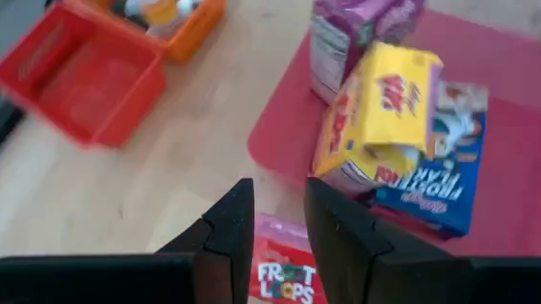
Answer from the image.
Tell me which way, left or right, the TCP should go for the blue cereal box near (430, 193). To bring the tool in line with the blue cereal box near (430, 193), nudge it right.
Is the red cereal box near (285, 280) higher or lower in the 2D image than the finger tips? In the 2D image, the red cereal box near (285, 280) appears lower than the finger tips.
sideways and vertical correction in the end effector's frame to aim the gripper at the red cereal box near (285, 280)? In the tool frame, pointing the fingers straight at the red cereal box near (285, 280) calls for a shift of 0.8 cm right and 6.3 cm down.
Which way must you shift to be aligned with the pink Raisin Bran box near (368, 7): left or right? From the hand's current position, the pink Raisin Bran box near (368, 7) is to the right.
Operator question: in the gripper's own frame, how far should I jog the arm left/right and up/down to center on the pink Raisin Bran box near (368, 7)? To center the pink Raisin Bran box near (368, 7) on the tool axis, the gripper moves 6.7 cm right and 6.4 cm up.
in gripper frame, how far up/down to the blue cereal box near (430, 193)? The up/down move of the end effector in its own frame that lines it up with the blue cereal box near (430, 193) is 6.5 cm down.
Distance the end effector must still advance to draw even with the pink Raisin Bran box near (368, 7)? To be level with the pink Raisin Bran box near (368, 7), the gripper must still advance 12.0 cm.
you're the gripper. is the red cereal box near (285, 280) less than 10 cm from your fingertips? Yes.
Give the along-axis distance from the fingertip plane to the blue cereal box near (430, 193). For the fingertips to be even with the blue cereal box near (430, 193), the arm must advance 10.6 cm.
